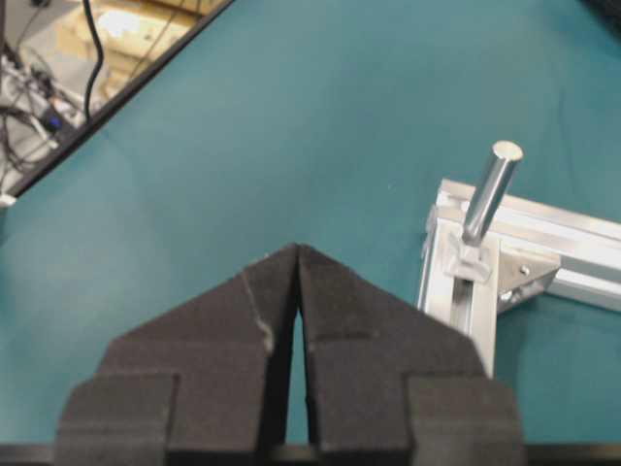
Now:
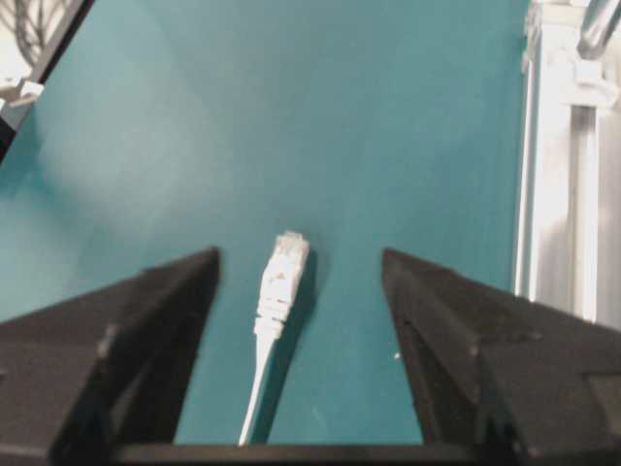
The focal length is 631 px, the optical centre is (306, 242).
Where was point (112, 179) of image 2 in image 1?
[60, 280]
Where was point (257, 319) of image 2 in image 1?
hidden
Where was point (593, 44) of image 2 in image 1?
[473, 235]
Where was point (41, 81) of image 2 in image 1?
[16, 195]
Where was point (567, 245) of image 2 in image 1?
hidden
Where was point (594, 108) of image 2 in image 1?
[472, 282]
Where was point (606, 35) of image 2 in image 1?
[482, 230]
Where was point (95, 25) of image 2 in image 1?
[78, 164]
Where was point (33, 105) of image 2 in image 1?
[6, 210]
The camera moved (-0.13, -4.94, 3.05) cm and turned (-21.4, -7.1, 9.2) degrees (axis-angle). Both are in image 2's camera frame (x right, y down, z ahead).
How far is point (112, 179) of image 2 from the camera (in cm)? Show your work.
Same point in image 1: (60, 280)
Lens distortion: small
Without the rotation = (60, 280) rotated by (21.4, 7.1, -9.2) degrees = (130, 75)
Disparity in y = 75 - 179 = -104 px
Pixels from centre = 75 - 242 = -167 px
Depth = (focal length * move down - pixels from centre * move ahead) / disparity = (631 * (-4.94) - (-167) * 3.05) / (-104) = (-3117.14 - (-509.35)) / (-104) = -2607.79 / (-104) = 25.1 cm
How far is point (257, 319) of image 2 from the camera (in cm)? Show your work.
Same point in image 1: hidden, so can't triangulate
Depth: about 22.6 cm
